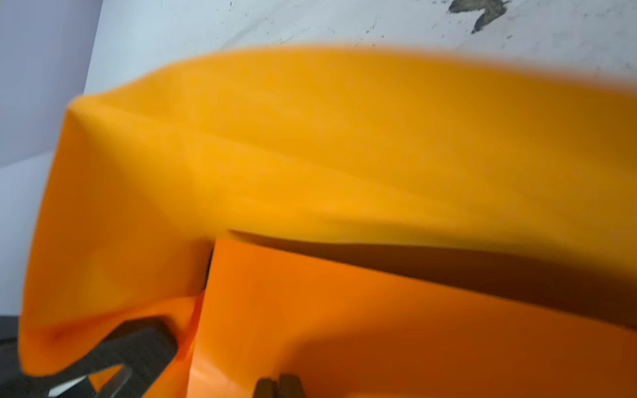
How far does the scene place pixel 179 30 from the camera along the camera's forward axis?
37.3 cm

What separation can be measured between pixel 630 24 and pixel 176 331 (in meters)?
0.251

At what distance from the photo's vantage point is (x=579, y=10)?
0.200 m

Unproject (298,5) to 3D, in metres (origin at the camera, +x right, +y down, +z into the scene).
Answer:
(-0.020, -0.158, 0.293)

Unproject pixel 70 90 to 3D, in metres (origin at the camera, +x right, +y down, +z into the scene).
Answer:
(-0.392, -0.162, 0.484)

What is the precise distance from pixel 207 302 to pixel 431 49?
0.206 metres

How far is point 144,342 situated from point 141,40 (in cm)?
42.8

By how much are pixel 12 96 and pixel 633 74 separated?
2.111 ft

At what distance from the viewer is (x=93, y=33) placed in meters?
0.504

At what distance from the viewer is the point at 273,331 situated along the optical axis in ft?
0.338

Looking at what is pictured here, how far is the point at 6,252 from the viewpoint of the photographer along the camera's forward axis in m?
0.433

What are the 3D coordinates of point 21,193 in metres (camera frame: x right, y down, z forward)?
(-0.442, -0.008, 0.444)

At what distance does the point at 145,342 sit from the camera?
0.320ft

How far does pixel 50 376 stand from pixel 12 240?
52.2 centimetres

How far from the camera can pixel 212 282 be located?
115 millimetres

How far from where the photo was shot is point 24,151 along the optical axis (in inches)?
17.46

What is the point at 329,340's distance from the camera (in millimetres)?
98
